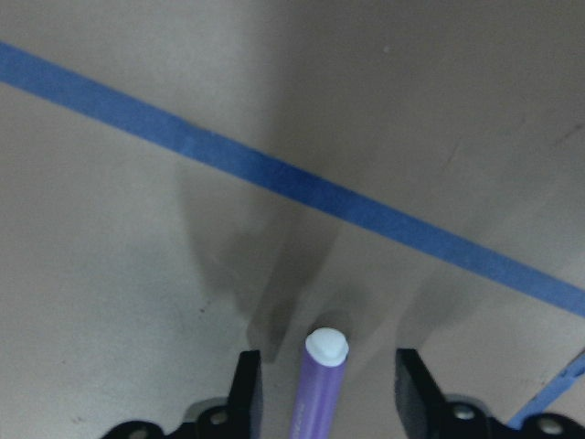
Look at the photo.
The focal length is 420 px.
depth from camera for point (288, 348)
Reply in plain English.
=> It's roughly 157 millimetres from the lens.
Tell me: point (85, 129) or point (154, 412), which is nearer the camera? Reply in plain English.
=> point (85, 129)
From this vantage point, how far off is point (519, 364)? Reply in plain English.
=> Around 168 millimetres.
